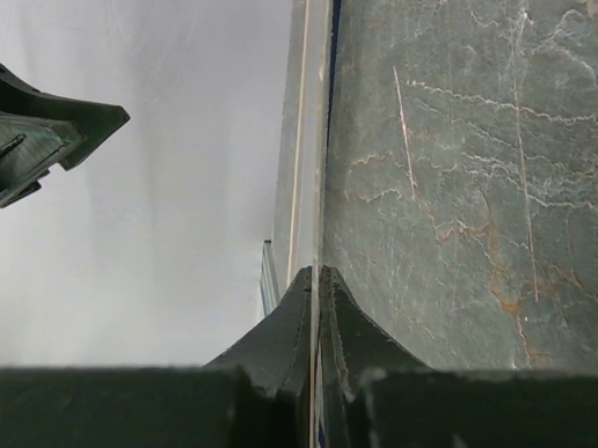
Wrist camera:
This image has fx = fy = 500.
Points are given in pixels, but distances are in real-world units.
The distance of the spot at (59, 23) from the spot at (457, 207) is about 22.5 inches.
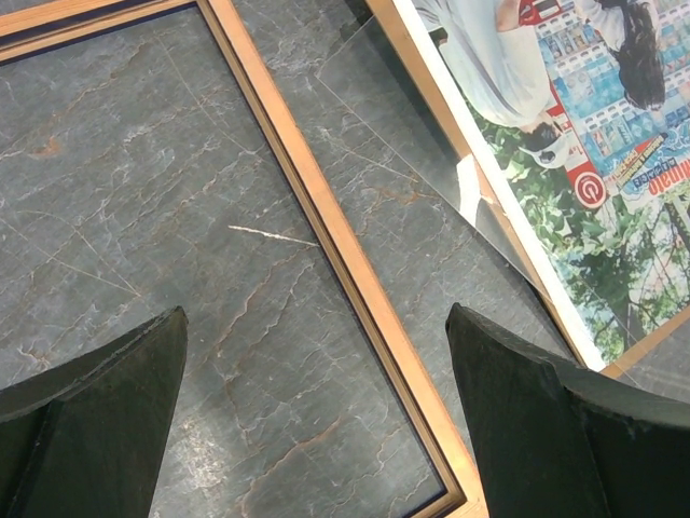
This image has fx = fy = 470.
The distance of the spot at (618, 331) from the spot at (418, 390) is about 6.6 inches.
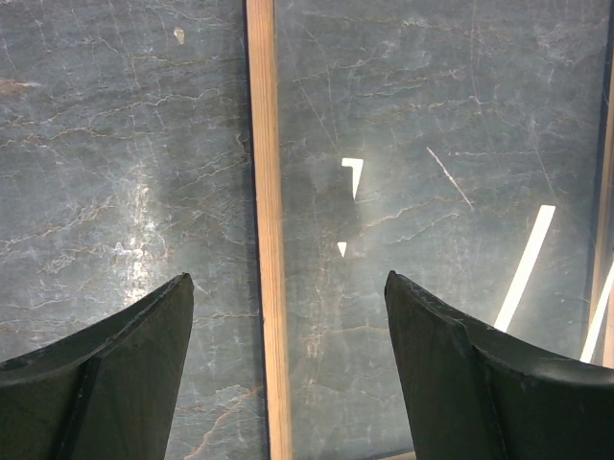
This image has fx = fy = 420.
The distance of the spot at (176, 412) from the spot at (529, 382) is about 12.1 inches.
